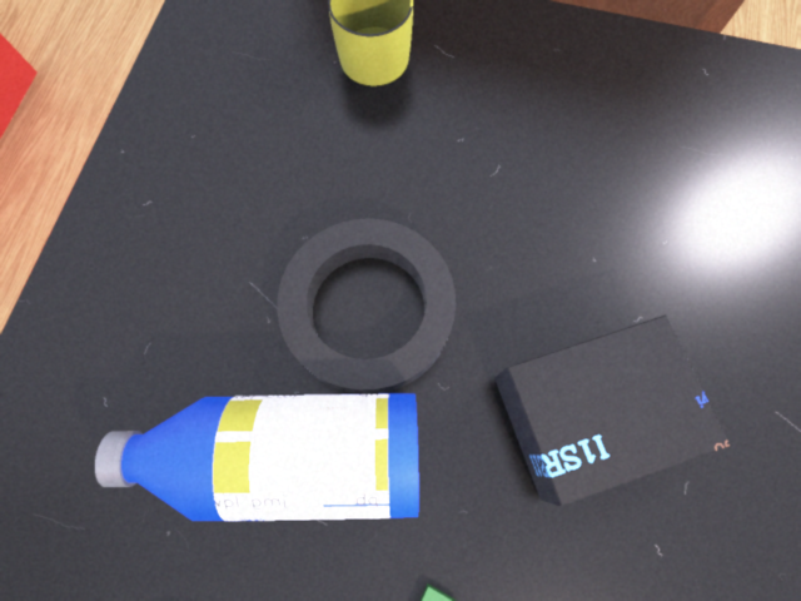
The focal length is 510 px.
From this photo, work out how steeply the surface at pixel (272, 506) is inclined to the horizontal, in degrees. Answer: approximately 49 deg
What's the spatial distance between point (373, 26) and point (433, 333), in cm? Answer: approximately 26 centimeters
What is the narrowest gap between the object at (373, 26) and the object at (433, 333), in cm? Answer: approximately 12 centimeters
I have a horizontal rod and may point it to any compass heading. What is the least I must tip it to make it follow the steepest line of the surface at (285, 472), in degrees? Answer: approximately 15 deg
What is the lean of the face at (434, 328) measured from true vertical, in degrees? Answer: approximately 90 deg
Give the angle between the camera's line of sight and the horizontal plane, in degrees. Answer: approximately 73 deg
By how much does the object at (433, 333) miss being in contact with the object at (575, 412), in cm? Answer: approximately 4 centimeters
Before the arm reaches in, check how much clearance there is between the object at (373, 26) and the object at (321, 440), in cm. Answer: approximately 24 centimeters
